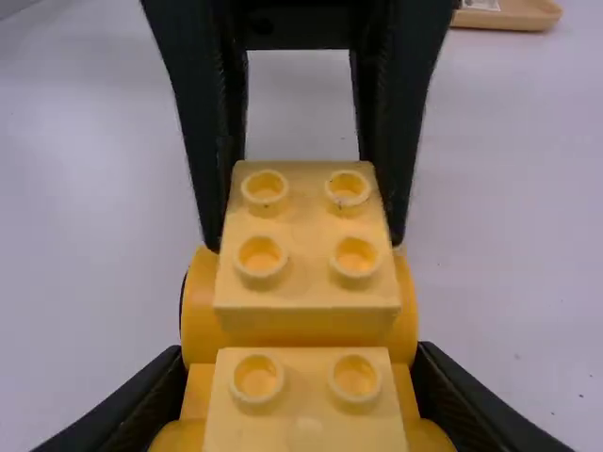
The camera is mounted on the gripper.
Current distance from fingertips to the pale yellow plastic block near (279,399) in cm? No need to be exact. -> 4 cm
